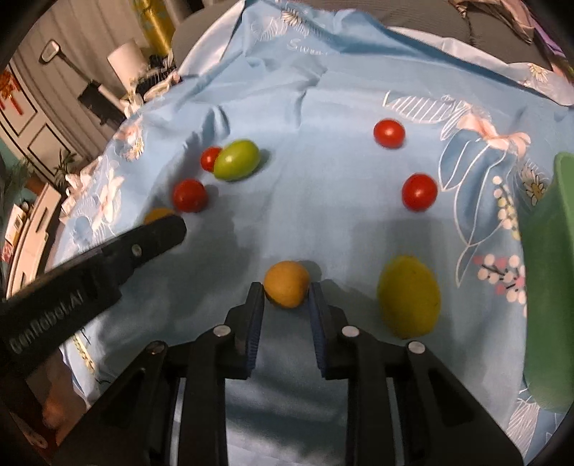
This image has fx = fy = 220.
Okay, the yellow fruit seen at (409, 296) versus point (349, 125): which one's closer to the camera? Answer in JSON.
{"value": "yellow fruit seen at (409, 296)"}
Okay, point (333, 158) versus point (294, 281): which one's closer to the camera? Answer in JSON.
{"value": "point (294, 281)"}
Okay, point (218, 81) versus point (260, 84): which one's closer to the camera? Answer in JSON.
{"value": "point (260, 84)"}
Depth of point (444, 343) from the viewer? Measure in m. Answer in JSON.
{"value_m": 0.092}
What distance separates point (167, 217) from the camera? Measure in m. Answer in JSON.
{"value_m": 0.108}
Report the point-to-point distance between point (218, 81) and the yellow fruit seen at (409, 296). Measure in m. Answer in JSON.
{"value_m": 0.437}
Taking depth into account, what's the distance between point (260, 84) and point (349, 125)? Measure in m. Answer in JSON.
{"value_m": 0.139}
